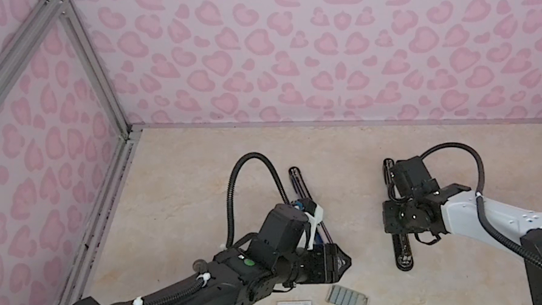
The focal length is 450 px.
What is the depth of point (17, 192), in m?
0.853
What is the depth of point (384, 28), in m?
1.048
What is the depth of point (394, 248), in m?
0.989
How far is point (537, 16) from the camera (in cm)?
102.6
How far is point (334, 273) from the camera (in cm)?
76.3
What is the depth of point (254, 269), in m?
0.634
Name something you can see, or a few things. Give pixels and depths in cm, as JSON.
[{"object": "grey staple box tray", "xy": [347, 298], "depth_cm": 91.8}]
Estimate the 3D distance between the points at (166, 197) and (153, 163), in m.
0.124
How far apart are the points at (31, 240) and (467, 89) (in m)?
1.056
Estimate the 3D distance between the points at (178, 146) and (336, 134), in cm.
41.5
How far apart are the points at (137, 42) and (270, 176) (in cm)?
53.3
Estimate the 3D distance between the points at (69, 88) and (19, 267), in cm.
39.9
